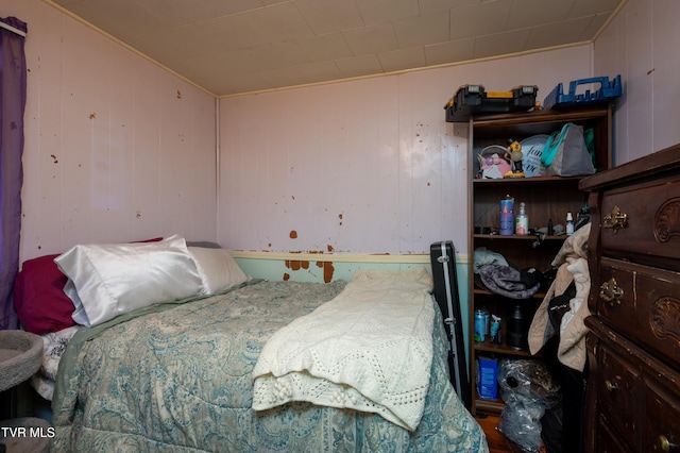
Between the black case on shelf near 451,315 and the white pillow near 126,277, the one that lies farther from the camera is the black case on shelf.
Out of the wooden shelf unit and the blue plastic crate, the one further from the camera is the wooden shelf unit.
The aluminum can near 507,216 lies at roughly 2.02 m from the camera.
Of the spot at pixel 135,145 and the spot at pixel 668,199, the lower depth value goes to the spot at pixel 668,199.
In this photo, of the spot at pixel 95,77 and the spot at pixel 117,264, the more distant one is the spot at pixel 95,77.
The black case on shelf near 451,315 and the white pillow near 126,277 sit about 1.68 m from each other.
